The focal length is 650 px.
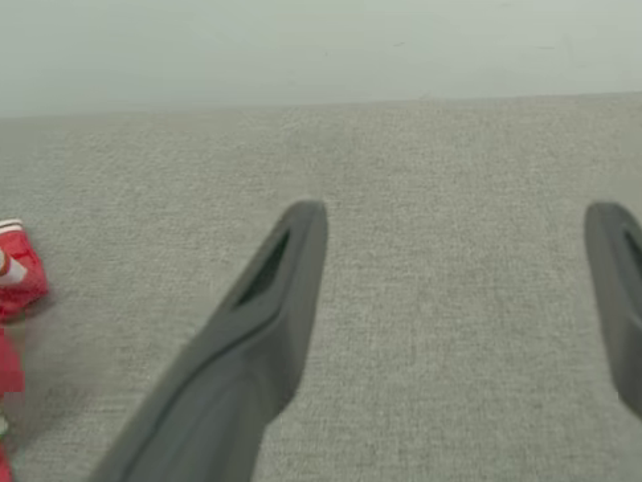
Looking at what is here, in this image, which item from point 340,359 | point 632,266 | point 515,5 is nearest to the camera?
point 632,266

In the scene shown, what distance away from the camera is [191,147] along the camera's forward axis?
422 millimetres

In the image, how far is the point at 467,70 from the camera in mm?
607

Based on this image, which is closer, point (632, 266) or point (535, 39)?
point (632, 266)

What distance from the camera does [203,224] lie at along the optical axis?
0.346 meters

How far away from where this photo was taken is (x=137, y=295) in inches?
12.21

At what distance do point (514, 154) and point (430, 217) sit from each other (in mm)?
80

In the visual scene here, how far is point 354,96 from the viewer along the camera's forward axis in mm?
640

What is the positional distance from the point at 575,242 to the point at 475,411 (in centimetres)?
10.7

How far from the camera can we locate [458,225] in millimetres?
317

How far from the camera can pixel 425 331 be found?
10.51 inches

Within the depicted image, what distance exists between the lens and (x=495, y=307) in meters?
0.271

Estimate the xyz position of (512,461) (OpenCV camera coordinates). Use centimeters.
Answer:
(6.5, 7.6, 22.0)

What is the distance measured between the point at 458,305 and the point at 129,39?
1.586 feet

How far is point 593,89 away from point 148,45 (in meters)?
0.432

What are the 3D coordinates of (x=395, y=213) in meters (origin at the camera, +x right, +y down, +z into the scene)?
(0.038, -0.014, 0.331)

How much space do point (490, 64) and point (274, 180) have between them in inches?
12.83

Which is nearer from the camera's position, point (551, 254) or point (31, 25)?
point (551, 254)

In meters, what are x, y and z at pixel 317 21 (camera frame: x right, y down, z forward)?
(-0.005, -0.204, 0.598)

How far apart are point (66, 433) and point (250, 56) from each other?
17.55 inches

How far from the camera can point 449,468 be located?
22.2 cm

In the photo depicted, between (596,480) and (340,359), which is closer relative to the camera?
(596,480)

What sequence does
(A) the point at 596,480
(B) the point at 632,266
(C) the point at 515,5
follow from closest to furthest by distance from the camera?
(B) the point at 632,266, (A) the point at 596,480, (C) the point at 515,5
